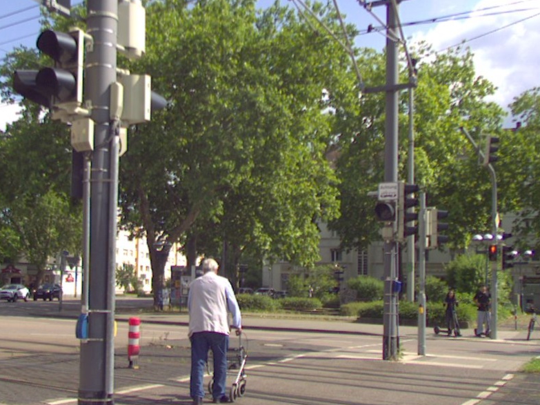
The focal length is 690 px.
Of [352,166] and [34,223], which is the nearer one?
[352,166]

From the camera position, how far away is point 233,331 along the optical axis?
8.07 m

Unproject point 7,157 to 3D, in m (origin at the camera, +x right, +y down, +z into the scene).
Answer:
(-15.16, -2.57, 38.37)

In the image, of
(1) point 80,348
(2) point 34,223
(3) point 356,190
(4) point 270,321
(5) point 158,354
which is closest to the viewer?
(5) point 158,354

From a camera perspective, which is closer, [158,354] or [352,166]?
[158,354]

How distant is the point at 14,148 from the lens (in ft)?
115

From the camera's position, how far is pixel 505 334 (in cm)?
2711

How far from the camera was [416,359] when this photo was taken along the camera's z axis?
14.8m

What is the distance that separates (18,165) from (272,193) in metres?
13.5

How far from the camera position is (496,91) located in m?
66.9

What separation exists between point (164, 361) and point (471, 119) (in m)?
56.0

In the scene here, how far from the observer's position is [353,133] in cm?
6415

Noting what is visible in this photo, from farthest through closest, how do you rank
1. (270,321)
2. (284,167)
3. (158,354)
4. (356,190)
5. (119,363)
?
1. (356,190)
2. (284,167)
3. (270,321)
4. (158,354)
5. (119,363)

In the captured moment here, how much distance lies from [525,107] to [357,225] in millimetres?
16040

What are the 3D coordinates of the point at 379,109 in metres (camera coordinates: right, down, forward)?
(9.37, -7.87, 63.14)

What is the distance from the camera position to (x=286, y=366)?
1274 cm

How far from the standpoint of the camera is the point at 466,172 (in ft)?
207

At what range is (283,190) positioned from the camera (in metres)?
34.8

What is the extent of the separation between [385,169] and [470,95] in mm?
12123

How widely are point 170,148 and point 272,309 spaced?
1109 centimetres

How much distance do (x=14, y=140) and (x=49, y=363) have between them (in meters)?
25.3

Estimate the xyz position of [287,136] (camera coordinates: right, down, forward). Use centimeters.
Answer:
(71, -298, 3317)

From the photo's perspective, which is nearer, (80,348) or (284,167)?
(80,348)
